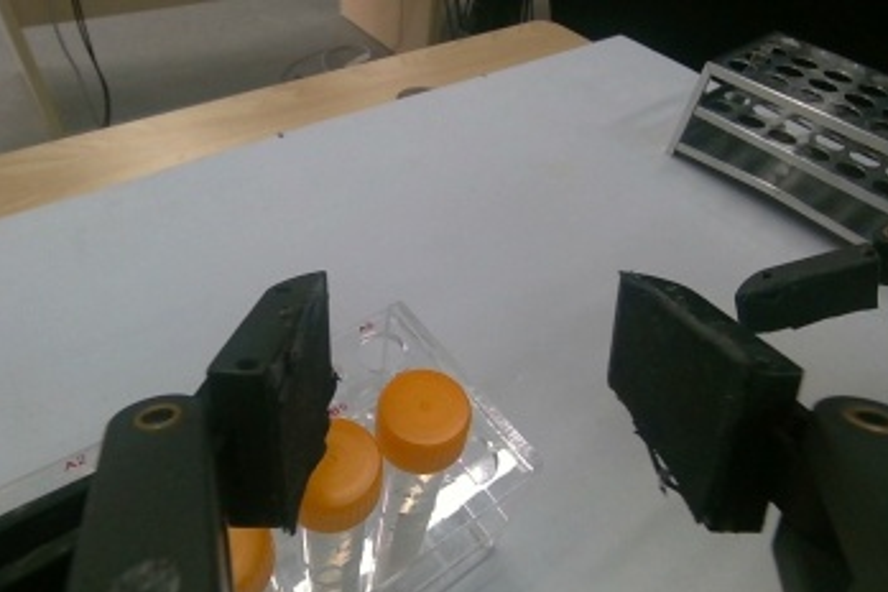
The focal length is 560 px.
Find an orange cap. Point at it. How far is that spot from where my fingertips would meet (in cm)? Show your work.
Where the fingertips would meet: pixel (465, 316), depth: about 11.2 cm
Orange cap: pixel (424, 409), depth: about 12.1 cm
Forward = object depth - fingertip depth = 12.1 - 11.2 = 0.9 cm
Right of the fingertips: about -0.8 cm
Down from the fingertips: about 2.1 cm
Total distance = sqrt(forward^2 + right^2 + down^2) = sqrt(0.9^2 + (-0.8)^2 + 2.1^2) = 2.4 cm
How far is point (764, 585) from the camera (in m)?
0.22
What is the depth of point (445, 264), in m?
0.33
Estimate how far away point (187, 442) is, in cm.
6.2
